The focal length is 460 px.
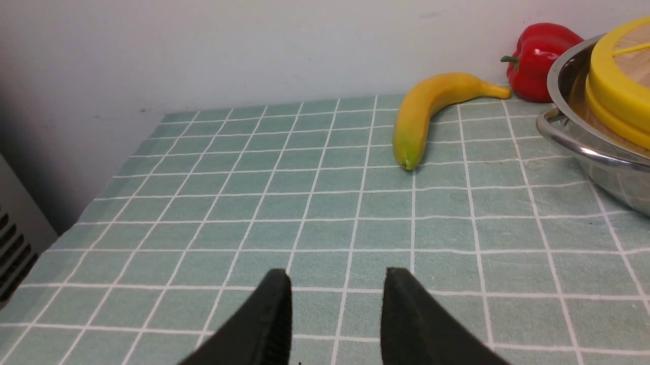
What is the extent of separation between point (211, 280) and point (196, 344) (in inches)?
2.22

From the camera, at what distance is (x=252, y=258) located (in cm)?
36.3

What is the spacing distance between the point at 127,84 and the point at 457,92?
422 mm

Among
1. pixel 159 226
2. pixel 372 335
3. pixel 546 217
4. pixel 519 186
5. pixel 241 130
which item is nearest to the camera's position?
pixel 372 335

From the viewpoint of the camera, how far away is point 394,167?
0.43m

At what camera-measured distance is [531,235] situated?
337 millimetres

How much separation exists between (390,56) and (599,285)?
345mm

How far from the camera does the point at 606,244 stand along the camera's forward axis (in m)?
0.32

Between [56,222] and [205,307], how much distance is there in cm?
61.0

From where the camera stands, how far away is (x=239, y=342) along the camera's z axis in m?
0.08

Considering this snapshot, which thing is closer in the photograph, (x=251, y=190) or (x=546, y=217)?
(x=546, y=217)

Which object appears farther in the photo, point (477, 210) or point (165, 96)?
point (165, 96)

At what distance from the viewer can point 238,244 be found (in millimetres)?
379

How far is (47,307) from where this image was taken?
1.172 feet

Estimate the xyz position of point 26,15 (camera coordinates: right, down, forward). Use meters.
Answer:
(-0.369, -0.213, 0.564)

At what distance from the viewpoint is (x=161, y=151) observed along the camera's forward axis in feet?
1.76

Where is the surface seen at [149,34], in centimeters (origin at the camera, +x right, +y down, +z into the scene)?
(-21.6, -18.8, 56.0)

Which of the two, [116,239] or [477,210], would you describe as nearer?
[477,210]

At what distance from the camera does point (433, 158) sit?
435 millimetres

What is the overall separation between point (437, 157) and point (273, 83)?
0.25 metres

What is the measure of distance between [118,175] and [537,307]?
43.1cm

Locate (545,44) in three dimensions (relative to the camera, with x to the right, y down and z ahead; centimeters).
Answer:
(21.6, -14.2, 45.5)

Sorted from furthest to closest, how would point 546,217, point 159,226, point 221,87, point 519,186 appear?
1. point 221,87
2. point 159,226
3. point 519,186
4. point 546,217
